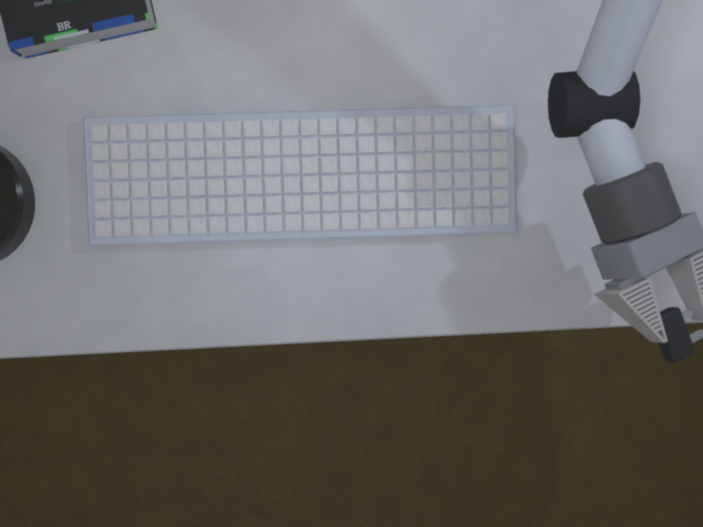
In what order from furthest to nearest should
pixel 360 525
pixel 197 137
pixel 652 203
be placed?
1. pixel 360 525
2. pixel 197 137
3. pixel 652 203

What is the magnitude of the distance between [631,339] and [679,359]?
3.219 ft

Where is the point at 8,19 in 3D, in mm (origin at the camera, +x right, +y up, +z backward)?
(-332, 236, -692)

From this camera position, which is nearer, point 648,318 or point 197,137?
point 648,318

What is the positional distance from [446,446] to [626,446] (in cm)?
39.6

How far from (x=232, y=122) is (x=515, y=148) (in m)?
0.286

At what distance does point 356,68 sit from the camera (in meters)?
0.730

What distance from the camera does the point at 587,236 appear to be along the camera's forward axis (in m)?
0.739

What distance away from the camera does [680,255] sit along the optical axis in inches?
24.23

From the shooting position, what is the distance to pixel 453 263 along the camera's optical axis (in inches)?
29.06

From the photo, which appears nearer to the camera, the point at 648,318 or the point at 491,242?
the point at 648,318

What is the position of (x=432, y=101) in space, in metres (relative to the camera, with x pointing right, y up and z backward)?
(0.083, 0.166, -0.732)

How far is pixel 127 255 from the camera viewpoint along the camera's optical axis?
2.408ft

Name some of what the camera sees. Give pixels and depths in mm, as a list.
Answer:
- charger [678, 334]: 636 mm

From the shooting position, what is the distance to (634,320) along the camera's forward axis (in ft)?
2.072

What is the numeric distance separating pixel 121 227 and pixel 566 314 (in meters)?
0.463

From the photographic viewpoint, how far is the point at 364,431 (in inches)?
61.39

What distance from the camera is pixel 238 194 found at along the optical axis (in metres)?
0.716
